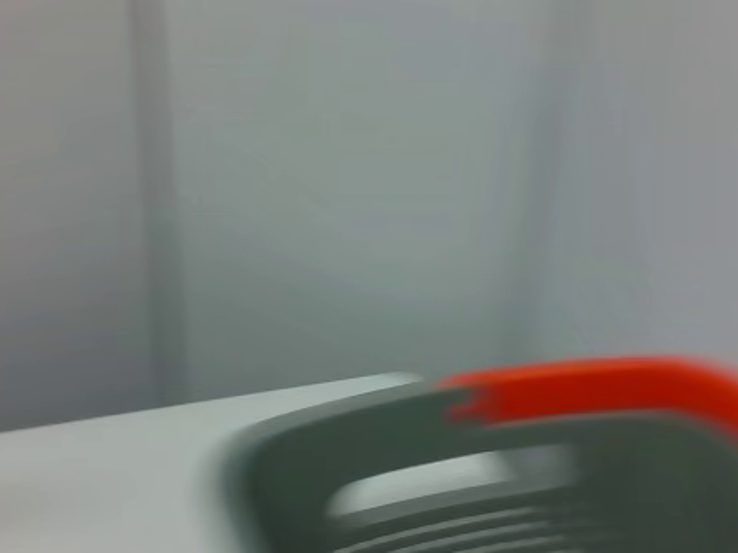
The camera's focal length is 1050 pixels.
closest to lens, the spot at (508, 232) or the spot at (412, 459)	the spot at (412, 459)
lens-to-spot at (384, 44) distance	767 millimeters
measured depth of the spot at (227, 286)	818 millimeters
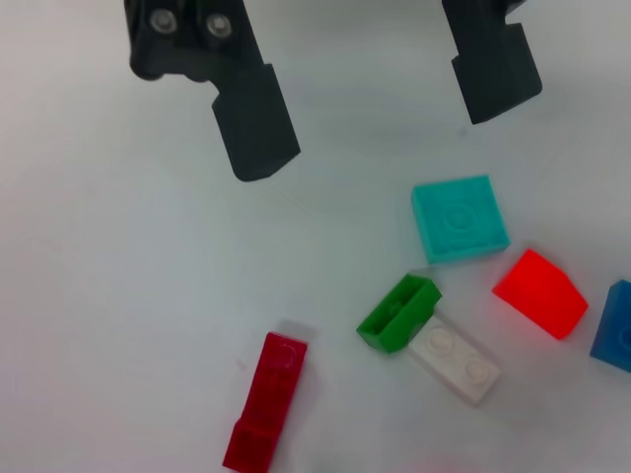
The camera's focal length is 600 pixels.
closest to lens, the spot at (156, 413) or the spot at (480, 153)	the spot at (156, 413)
lens-to-spot at (354, 17) distance	291 millimeters
measured depth of the spot at (432, 317)	227 millimeters
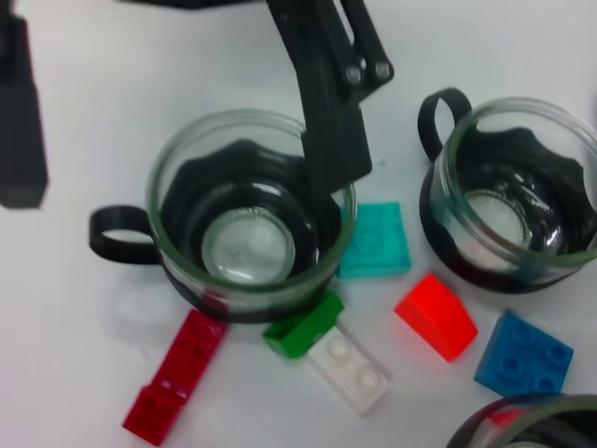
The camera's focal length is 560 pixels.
closest to lens, the spot at (148, 65) or the spot at (461, 262)	the spot at (461, 262)
lens-to-spot at (52, 163) distance	254 millimeters
measured depth of the spot at (38, 260)	234 millimeters
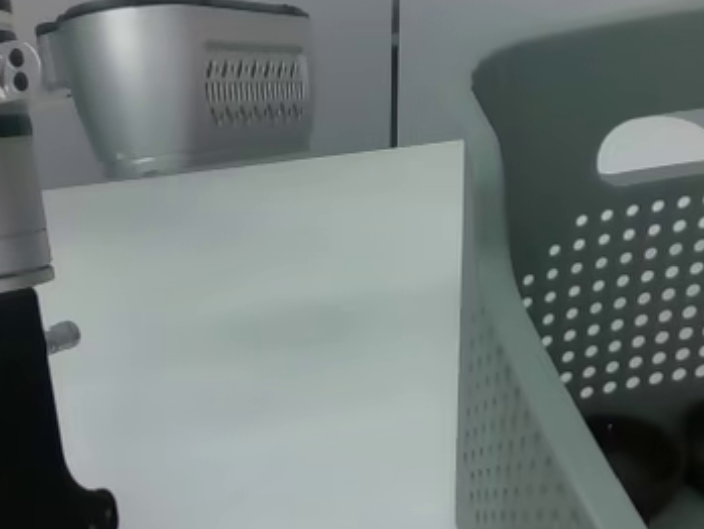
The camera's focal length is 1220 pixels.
closest to lens, the spot at (9, 469) or the spot at (555, 101)	the spot at (9, 469)
lens-to-spot at (29, 408) distance	339 millimeters
measured depth of the spot at (664, 519)	495 millimeters
